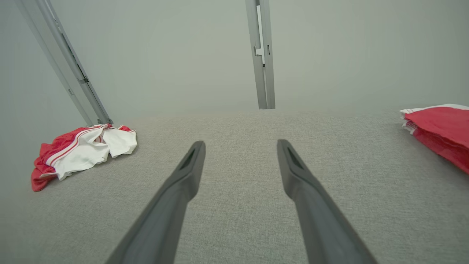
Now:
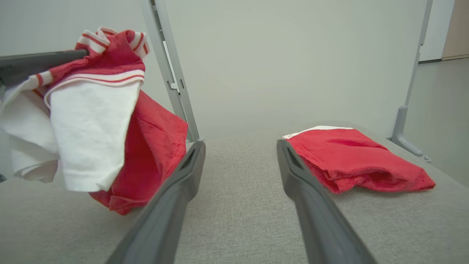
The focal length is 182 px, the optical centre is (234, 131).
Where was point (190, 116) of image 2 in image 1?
[270, 85]
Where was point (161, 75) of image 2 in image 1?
[248, 40]
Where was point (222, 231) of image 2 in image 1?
[331, 191]
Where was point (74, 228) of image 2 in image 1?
hidden
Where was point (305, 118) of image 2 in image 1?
[408, 101]
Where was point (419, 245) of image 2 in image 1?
out of view
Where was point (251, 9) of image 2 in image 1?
out of view
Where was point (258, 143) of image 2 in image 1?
[360, 117]
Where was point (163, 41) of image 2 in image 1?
[256, 4]
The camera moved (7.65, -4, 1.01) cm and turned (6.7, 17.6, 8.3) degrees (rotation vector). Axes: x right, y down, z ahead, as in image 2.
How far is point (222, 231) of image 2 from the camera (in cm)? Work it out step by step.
In image 1: (331, 191)
Lens distortion: small
With the camera's turn undone = (331, 191) rotated by (-6.7, -17.6, -8.3) degrees = (278, 197)
Parallax in x = 278 - 222 = 56 px
Pixels from centre = 278 - 234 = 44 px
Depth = (focal length · move right - pixels from centre · move ahead) / parallax = (182 · 7.65 - 44 · 1.01) / 56 = (1392.3 - 44.44) / 56 = 1347.86 / 56 = 24.1 cm
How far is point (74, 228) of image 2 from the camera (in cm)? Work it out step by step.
In image 1: hidden, so can't triangulate
Estimated depth ≈ 27.2 cm
